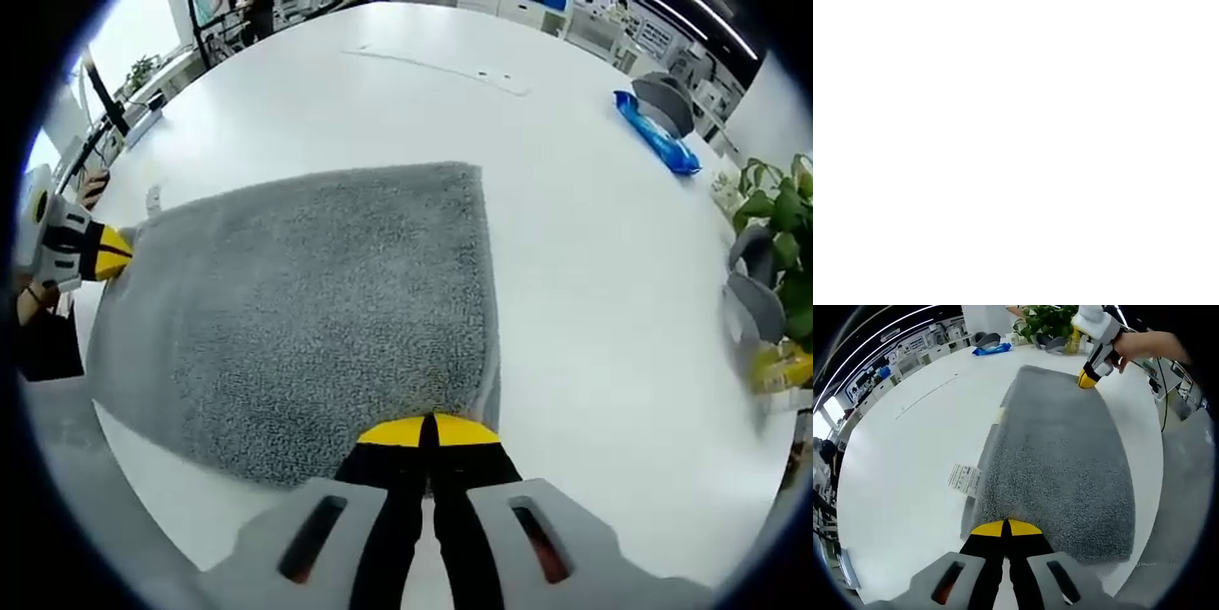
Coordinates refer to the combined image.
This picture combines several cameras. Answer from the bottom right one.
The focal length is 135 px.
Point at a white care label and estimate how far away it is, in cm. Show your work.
Location: (965, 477)
Edge pixels: (961, 492), (968, 465)
Size in the image = √((968 - 961)² + (492 - 465)²) = 28 px
Actual size ≈ 3.1 cm
Distance = focal length · actual size / size in the image = 135 · 3.1 / 28 = 14.9 cm
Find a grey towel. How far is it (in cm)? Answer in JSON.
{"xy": [1060, 451], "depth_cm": 14.7}
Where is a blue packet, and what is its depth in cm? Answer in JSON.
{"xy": [992, 349], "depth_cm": 44.7}
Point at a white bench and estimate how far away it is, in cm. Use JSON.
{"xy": [908, 451], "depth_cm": 19.1}
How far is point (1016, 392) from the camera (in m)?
0.207
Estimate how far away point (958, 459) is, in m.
0.170
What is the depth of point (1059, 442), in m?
0.154
